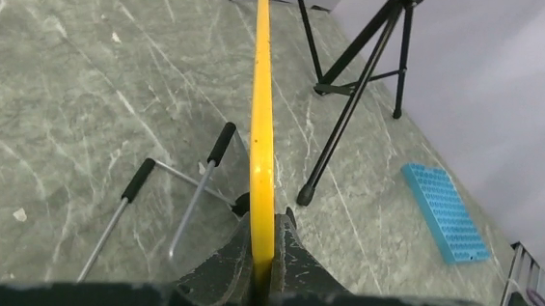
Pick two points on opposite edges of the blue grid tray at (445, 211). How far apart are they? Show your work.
Physical size ≈ 19.3 cm
Edges: (418, 164), (470, 262)
Size in pixels = √((470 − 418)² + (262 − 164)²) = 111 px
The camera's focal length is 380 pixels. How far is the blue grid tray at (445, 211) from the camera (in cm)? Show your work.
Depth = focal length × physical size ÷ size in pixels = 380 × 19.3 ÷ 111 = 66.1 cm
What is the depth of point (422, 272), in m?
0.563
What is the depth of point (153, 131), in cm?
40.7
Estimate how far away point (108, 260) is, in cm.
30.8
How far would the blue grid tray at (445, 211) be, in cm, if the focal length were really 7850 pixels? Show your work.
Depth = focal length × physical size ÷ size in pixels = 7850 × 19.3 ÷ 111 = 1364.9 cm
